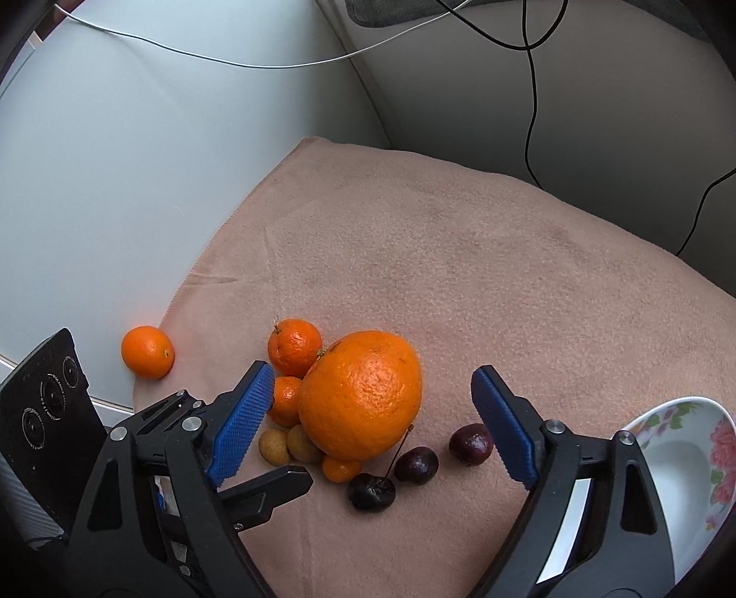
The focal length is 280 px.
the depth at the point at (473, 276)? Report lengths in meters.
0.181 meters.
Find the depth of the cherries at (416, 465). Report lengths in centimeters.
12.9 centimeters.
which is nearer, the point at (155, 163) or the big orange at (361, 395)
The big orange at (361, 395).
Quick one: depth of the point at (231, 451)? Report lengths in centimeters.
6.8 centimeters.
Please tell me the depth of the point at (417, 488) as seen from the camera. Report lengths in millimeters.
136 millimeters.
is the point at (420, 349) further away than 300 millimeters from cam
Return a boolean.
False
